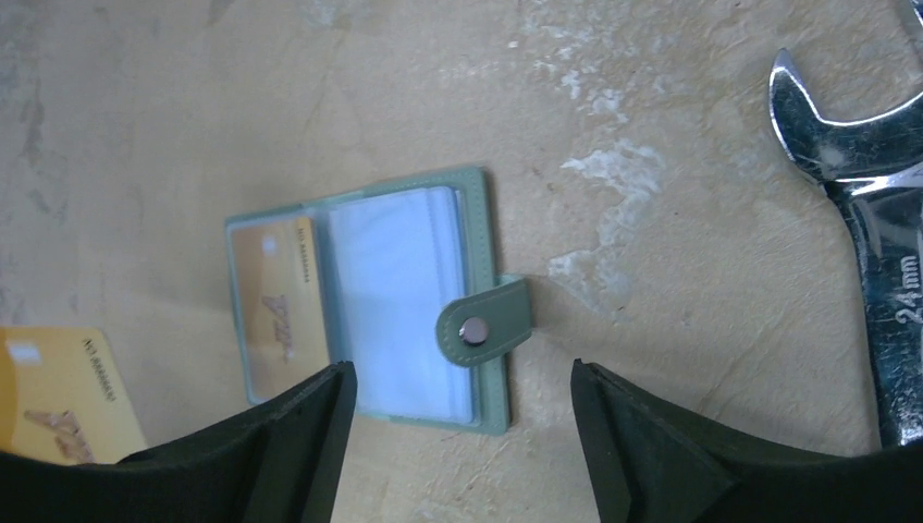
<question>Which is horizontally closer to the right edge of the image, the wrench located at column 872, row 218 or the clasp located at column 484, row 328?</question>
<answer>The wrench</answer>
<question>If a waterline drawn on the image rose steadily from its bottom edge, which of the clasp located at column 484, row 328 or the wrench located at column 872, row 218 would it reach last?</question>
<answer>The wrench</answer>
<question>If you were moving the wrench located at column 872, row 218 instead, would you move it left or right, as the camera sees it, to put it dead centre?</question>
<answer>Left</answer>
